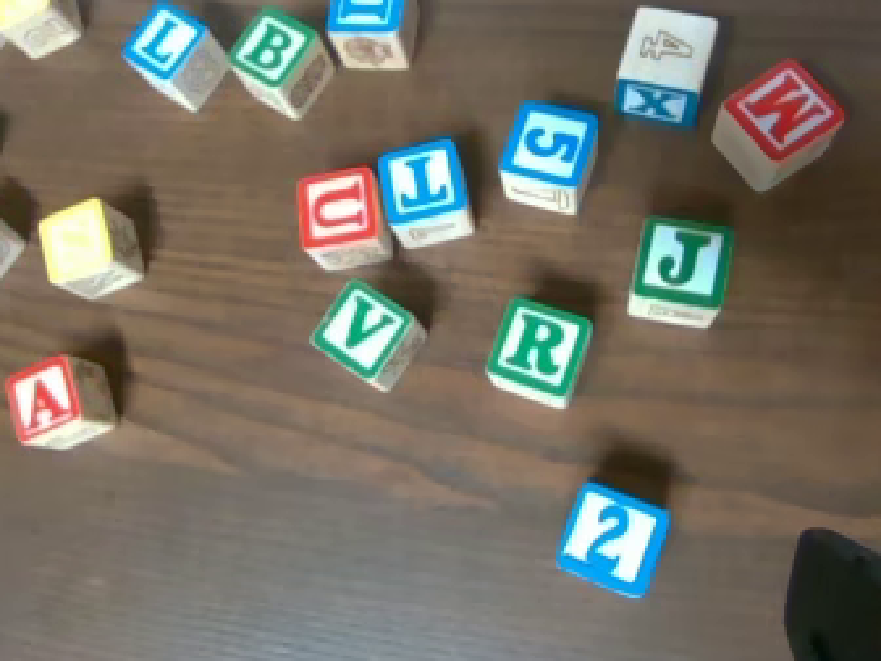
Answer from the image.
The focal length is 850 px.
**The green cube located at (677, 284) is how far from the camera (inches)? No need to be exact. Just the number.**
12

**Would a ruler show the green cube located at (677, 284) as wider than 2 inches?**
no

